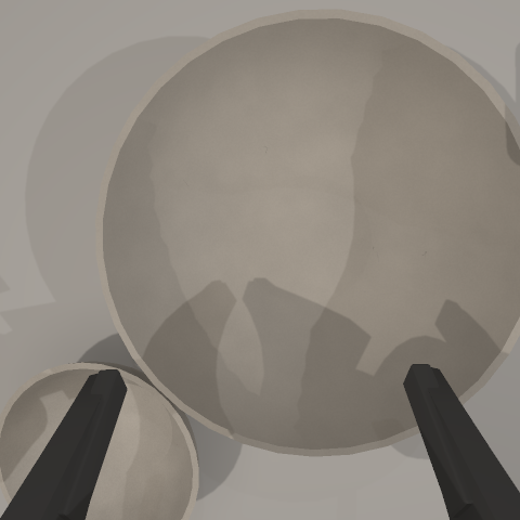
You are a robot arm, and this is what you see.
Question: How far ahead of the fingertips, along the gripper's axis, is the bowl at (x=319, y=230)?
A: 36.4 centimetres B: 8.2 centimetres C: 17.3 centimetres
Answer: B: 8.2 centimetres

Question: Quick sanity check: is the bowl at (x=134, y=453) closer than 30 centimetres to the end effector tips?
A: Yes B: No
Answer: A: Yes

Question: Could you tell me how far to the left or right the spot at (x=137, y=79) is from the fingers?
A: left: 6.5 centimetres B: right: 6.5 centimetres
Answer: A: left: 6.5 centimetres

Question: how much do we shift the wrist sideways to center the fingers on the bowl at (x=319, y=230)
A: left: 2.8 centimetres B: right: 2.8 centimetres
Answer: B: right: 2.8 centimetres

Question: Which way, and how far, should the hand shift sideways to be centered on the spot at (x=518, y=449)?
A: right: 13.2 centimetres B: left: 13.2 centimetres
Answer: A: right: 13.2 centimetres

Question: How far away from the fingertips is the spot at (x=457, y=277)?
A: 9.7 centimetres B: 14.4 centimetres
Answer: A: 9.7 centimetres

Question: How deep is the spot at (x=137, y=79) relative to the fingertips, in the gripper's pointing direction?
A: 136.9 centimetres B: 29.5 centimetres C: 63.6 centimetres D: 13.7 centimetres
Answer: D: 13.7 centimetres

